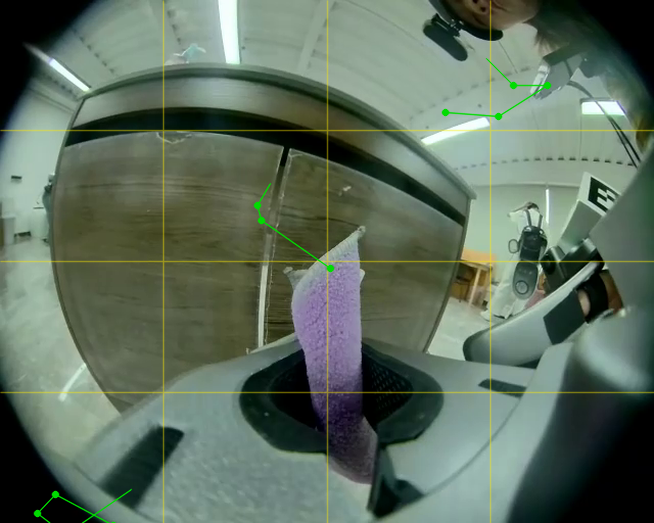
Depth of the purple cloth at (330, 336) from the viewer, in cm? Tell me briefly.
It's 6 cm away.

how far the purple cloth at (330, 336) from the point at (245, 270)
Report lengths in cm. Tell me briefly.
About 13 cm, straight-line.

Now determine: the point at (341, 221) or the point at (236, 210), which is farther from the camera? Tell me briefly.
The point at (341, 221), it's more distant.

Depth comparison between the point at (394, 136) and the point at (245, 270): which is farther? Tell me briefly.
The farther one is the point at (394, 136).

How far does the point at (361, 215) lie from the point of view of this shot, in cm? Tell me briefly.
Its depth is about 19 cm.

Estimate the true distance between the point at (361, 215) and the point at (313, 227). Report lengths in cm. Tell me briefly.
Around 6 cm, point to point.

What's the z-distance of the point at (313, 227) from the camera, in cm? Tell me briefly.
That's 17 cm.

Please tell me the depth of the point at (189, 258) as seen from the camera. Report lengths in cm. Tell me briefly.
Roughly 13 cm.

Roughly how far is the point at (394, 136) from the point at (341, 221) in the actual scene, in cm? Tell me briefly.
They're about 15 cm apart.

